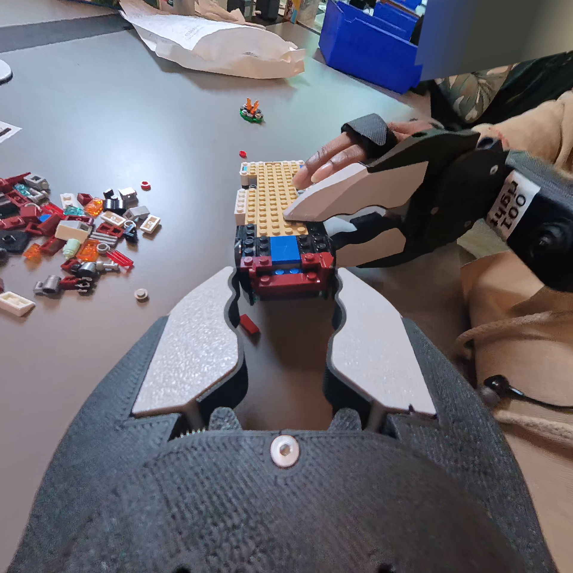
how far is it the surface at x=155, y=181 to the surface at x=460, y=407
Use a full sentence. The straight-line distance between the surface at x=155, y=181 and the surface at x=460, y=407 is 265 mm.
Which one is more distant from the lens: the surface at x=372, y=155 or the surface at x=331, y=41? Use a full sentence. Seen from the camera, of the surface at x=372, y=155 and the surface at x=331, y=41 the further one is the surface at x=331, y=41.
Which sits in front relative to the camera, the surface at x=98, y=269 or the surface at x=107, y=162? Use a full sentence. Between the surface at x=98, y=269 and the surface at x=107, y=162, the one closer to the camera is the surface at x=98, y=269.
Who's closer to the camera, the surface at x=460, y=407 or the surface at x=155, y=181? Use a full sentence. Between the surface at x=460, y=407 and the surface at x=155, y=181, the one more in the foreground is the surface at x=460, y=407.
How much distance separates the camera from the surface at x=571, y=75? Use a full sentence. In this image, the depth of the surface at x=571, y=75 is roughly 761 mm.
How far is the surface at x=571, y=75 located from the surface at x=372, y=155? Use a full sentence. The distance separating the surface at x=571, y=75 and the surface at x=372, y=155 is roughly 1194 mm.
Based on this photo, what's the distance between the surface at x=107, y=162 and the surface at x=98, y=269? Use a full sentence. The actual distance between the surface at x=107, y=162 and the surface at x=98, y=269 is close to 122 mm.
